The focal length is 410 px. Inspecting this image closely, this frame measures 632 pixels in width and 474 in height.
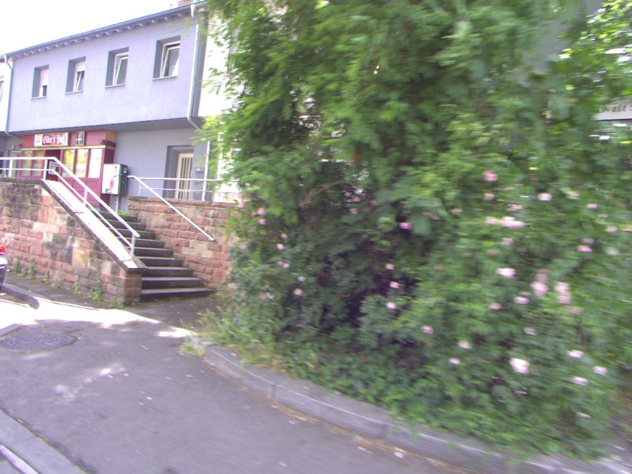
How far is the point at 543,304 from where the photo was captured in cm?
261

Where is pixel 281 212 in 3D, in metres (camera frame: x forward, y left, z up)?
(3.51, 0.30, 0.20)

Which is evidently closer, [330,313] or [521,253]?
[521,253]

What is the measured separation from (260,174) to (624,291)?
9.52 feet

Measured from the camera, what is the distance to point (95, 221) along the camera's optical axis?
7.39 m

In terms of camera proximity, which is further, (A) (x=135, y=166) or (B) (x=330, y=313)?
(A) (x=135, y=166)

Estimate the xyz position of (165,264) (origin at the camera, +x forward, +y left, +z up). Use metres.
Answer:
(8.34, 3.07, -0.54)

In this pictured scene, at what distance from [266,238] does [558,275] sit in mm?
2778

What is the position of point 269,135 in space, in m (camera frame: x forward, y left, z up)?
(4.20, 0.46, 0.98)

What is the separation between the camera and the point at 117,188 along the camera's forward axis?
14.6 meters

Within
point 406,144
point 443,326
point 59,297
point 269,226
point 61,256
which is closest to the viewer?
point 443,326

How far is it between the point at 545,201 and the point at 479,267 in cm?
73

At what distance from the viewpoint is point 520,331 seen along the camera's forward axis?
2751 mm

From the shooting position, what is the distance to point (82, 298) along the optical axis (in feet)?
22.1

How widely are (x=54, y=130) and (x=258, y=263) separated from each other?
16.2 meters

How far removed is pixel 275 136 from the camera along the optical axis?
4194 millimetres

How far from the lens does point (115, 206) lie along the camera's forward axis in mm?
15227

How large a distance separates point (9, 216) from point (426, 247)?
896 cm

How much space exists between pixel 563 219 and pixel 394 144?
129 cm

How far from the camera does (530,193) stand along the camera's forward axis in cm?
314

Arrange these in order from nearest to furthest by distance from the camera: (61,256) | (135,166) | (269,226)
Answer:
(269,226) < (61,256) < (135,166)

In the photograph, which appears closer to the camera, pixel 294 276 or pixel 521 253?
pixel 521 253

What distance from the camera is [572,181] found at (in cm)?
295
